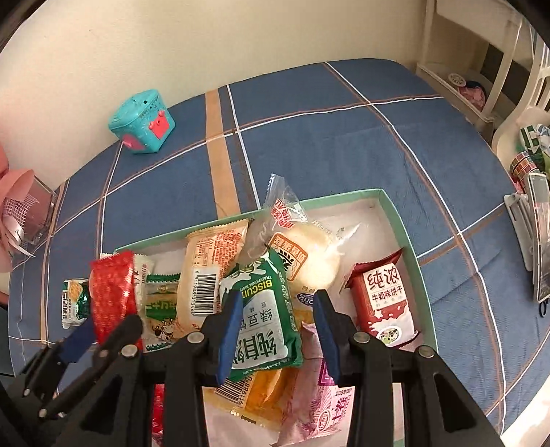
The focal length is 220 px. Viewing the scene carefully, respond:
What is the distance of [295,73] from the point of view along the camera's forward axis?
1.147ft

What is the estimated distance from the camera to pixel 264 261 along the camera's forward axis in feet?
0.442

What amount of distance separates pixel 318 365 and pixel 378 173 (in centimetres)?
20.3

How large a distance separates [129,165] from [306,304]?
13.93 inches

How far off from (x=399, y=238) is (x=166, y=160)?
0.313 meters

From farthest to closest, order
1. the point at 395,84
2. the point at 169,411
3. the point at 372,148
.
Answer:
the point at 395,84 > the point at 372,148 > the point at 169,411

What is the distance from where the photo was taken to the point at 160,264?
8.54 inches

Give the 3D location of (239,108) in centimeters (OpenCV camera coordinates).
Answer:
(-5.6, -18.3, 31.5)

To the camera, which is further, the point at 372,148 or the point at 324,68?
the point at 324,68

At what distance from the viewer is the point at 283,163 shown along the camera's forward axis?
25.0 cm

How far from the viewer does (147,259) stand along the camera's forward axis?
8.41 inches

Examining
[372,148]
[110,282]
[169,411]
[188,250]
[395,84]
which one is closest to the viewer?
[169,411]

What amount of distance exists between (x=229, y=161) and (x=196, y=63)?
0.238 metres

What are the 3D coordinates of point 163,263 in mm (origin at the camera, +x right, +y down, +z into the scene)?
(-120, 42, 217)

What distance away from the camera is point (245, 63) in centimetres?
33.9

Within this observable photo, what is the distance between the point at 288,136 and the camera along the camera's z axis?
0.267 m

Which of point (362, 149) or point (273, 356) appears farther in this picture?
point (362, 149)

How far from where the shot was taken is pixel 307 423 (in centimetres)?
10.1

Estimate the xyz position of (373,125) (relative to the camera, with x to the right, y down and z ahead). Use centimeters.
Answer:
(13.3, -13.4, 26.0)

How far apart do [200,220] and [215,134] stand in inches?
5.31

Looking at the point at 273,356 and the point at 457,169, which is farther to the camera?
the point at 457,169

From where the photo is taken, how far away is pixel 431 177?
0.216 m

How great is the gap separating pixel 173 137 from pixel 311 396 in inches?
14.86
